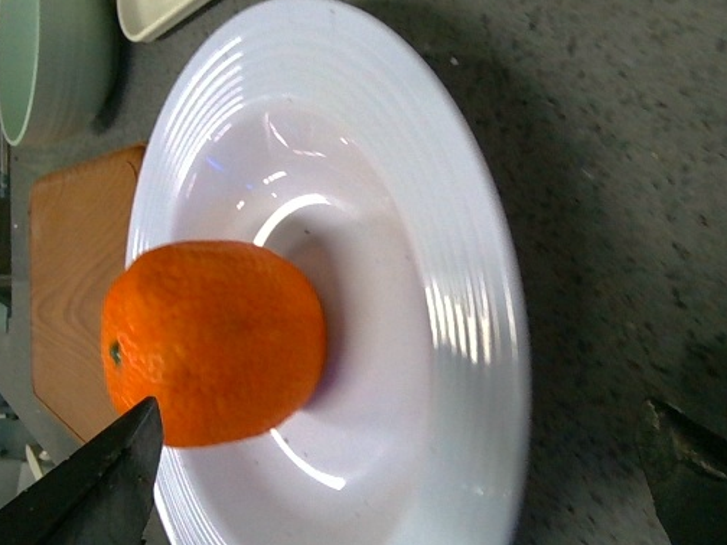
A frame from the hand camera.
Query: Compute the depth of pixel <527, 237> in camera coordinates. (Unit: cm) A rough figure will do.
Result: 15 cm
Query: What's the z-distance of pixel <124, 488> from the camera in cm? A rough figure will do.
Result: 8 cm
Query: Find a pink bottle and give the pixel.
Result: This photo doesn't show any pink bottle.
